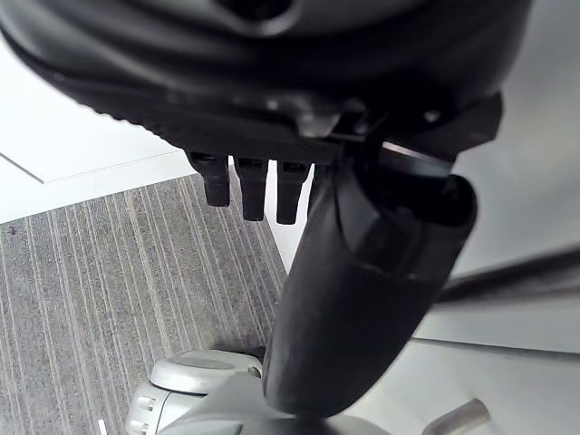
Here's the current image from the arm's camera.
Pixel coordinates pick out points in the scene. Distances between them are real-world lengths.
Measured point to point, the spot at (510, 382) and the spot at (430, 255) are 85 mm apart.
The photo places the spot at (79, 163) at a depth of 559 mm.
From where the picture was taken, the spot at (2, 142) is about 452 mm away.
